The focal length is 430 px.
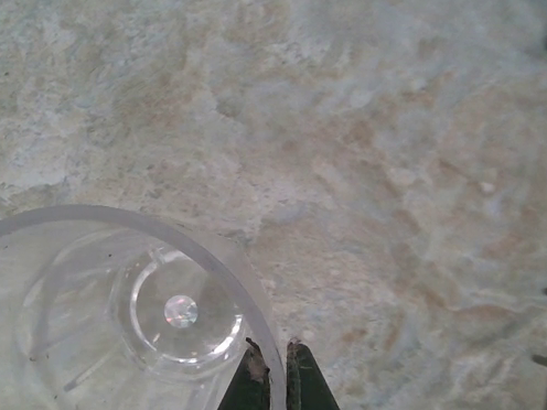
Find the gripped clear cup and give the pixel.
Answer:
(97, 340)

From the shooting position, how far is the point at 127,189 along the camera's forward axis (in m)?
0.190

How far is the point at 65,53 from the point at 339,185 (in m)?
0.138

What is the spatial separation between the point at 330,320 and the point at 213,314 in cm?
5.7

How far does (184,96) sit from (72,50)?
0.174 feet

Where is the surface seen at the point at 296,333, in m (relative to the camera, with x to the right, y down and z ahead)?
(0.010, 0.059, 0.196)

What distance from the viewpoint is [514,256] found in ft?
0.737

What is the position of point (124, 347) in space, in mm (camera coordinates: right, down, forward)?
(-60, 57, 169)

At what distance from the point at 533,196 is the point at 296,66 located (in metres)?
0.145

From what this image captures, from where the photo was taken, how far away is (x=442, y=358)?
0.686 ft

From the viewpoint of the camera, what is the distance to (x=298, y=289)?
7.84 inches

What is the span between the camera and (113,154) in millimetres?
191

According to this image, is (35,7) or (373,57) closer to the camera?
(35,7)

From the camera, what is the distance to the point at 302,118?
0.211 m

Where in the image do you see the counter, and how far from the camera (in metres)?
[361,119], 0.217 metres

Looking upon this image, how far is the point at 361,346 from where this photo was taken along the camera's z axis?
202mm

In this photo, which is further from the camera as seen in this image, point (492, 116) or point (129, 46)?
point (492, 116)

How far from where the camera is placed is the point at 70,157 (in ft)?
0.613

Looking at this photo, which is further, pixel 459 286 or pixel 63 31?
pixel 459 286
